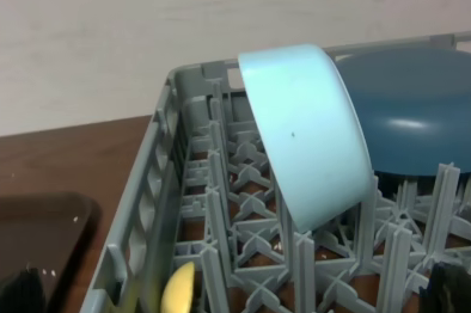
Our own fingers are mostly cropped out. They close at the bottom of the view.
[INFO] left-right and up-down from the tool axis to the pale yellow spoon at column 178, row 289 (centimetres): left: 3.3; down: 11.7
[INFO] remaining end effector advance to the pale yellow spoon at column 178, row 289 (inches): 5.0
